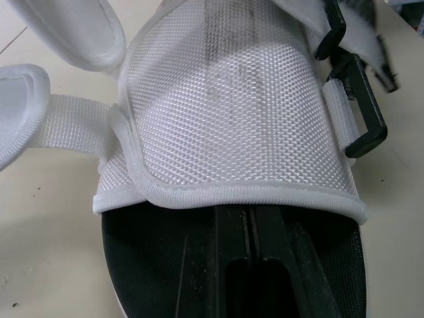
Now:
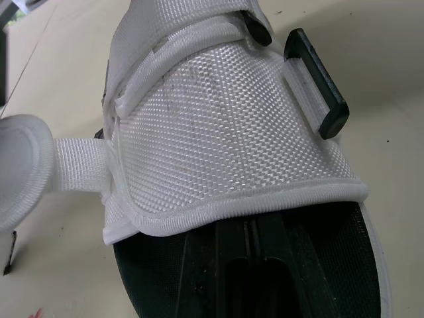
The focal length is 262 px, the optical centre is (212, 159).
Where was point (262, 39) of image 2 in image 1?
moved
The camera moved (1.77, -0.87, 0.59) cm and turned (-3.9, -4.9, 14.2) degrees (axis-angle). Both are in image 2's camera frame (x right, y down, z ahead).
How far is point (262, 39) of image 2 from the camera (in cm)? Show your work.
In image 1: it moved, so can't triangulate
Depth: about 8.8 cm
